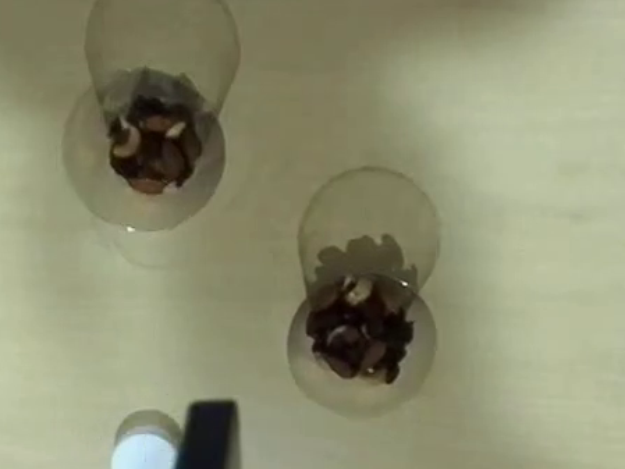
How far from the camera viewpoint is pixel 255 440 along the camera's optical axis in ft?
2.17

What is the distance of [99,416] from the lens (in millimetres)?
654

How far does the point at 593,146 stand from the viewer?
0.65 metres

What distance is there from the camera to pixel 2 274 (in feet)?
2.10

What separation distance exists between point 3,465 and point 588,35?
0.46 m

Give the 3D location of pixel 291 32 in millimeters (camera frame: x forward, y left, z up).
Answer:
(630, 12, 120)

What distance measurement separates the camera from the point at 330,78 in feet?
2.08

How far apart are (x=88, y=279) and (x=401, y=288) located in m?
0.20

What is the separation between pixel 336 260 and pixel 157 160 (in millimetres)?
126

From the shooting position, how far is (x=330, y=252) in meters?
0.65

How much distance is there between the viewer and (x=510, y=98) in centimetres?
64.1

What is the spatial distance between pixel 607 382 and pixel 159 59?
354mm

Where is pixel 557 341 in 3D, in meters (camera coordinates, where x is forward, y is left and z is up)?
(0.664, -0.161, -0.071)

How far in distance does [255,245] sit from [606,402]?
0.26 meters

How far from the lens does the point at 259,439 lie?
0.66m

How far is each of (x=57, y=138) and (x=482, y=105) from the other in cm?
26.1

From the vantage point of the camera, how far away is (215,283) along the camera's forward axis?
0.65 metres

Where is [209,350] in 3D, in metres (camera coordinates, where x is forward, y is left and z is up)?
(0.651, 0.066, -0.075)
